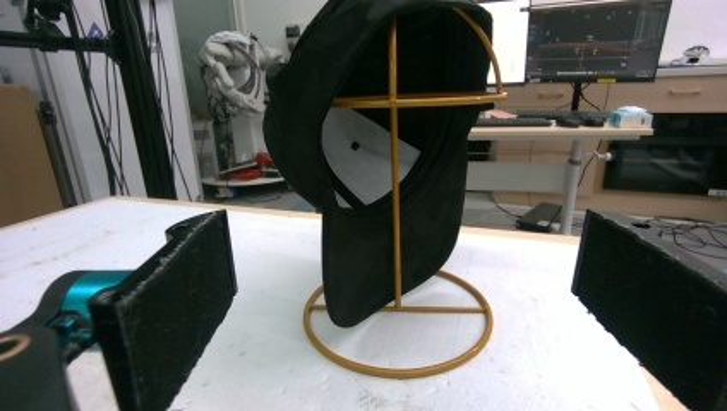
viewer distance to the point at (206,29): 2.95 meters
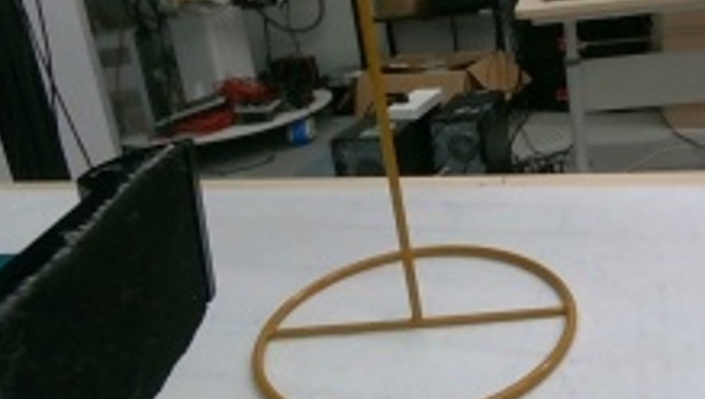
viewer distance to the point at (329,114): 3.46 meters
